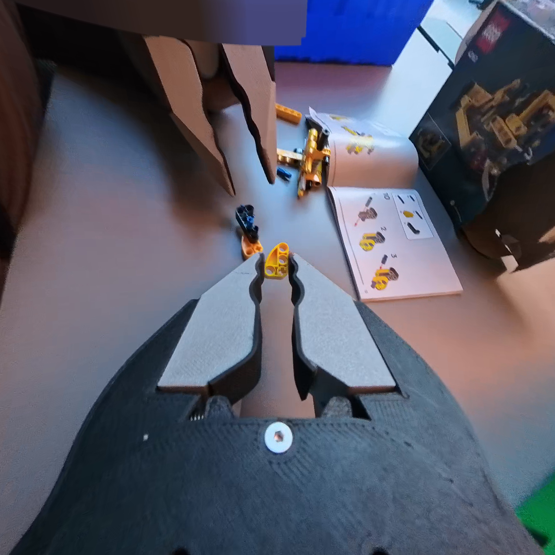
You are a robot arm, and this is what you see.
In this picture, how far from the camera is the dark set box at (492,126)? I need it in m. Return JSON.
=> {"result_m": 0.201}
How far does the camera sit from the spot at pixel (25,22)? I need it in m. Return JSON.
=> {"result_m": 0.216}
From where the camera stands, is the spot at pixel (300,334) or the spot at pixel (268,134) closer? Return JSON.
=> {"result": "spot at pixel (300,334)"}
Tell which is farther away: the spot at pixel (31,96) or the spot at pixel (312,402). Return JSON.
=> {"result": "spot at pixel (31,96)"}
